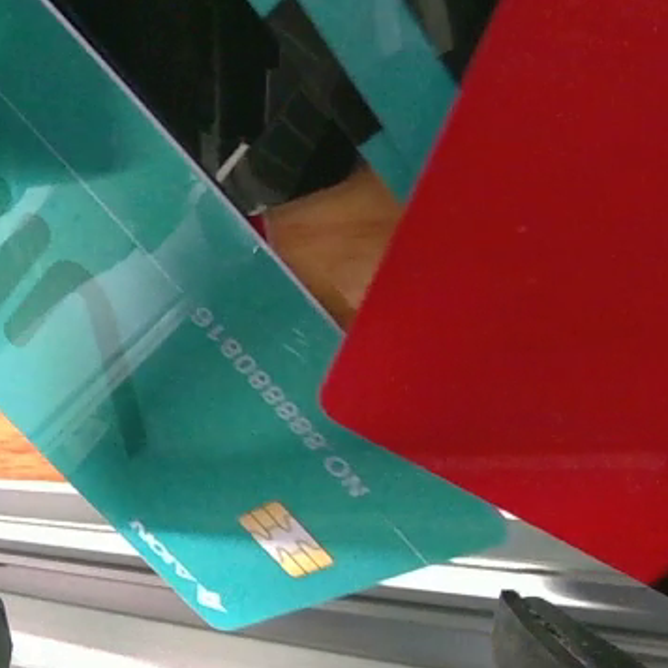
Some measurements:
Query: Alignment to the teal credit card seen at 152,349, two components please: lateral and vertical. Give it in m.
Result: left 0.011 m, up 0.038 m
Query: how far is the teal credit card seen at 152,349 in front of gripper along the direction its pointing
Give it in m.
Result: about 0.005 m
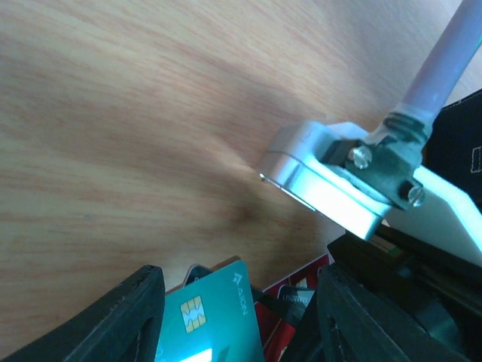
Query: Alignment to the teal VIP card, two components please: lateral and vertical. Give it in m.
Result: left 0.012 m, down 0.025 m
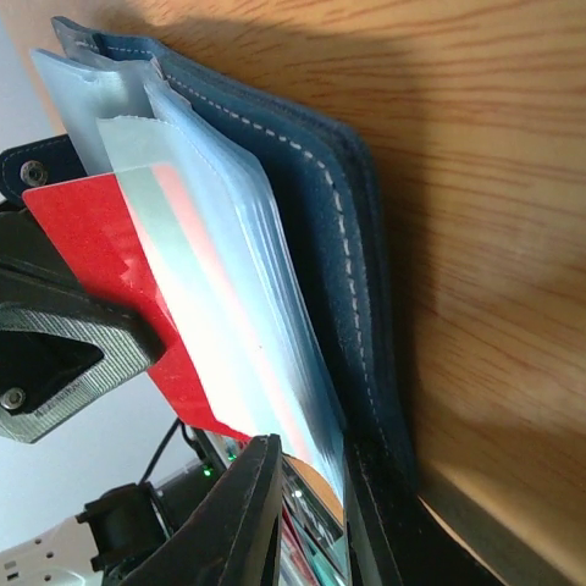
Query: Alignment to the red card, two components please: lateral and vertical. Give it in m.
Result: left 0.052 m, up 0.040 m
